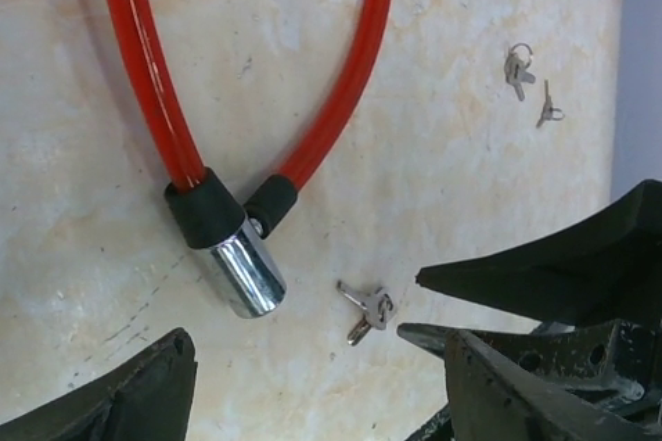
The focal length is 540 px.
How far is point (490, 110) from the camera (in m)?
0.39
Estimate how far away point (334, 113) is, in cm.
25.2
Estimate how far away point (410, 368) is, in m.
0.35
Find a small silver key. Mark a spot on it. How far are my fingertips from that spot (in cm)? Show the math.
Where the fingertips would meet: at (320, 344), depth ≈ 14.9 cm
Small silver key: at (518, 75), depth ≈ 40.9 cm
Forward = object depth − fingertip depth = 40.9 − 14.9 = 26.0 cm
Right of the fingertips ≈ 15.2 cm
Down from the fingertips ≈ -17.0 cm
Straight-line distance = √(forward² + right² + down²) = √(26.0² + 15.2² + (-17.0)²) = 34.6 cm
